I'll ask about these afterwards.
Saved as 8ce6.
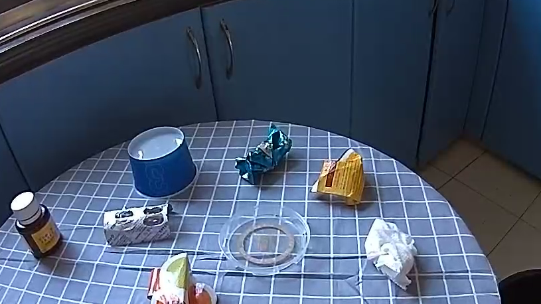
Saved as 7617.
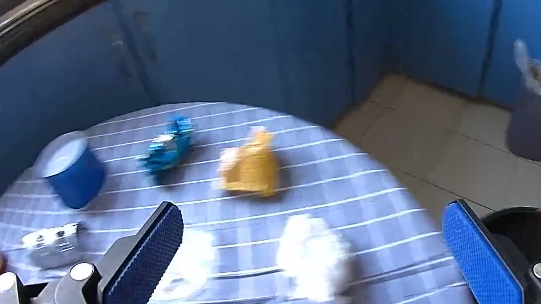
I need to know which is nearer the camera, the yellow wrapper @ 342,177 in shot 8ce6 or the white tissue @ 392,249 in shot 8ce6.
the white tissue
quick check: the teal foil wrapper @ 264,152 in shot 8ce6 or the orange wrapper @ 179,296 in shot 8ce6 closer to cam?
the orange wrapper
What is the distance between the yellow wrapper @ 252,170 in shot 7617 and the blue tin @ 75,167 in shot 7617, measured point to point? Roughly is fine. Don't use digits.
eight inches
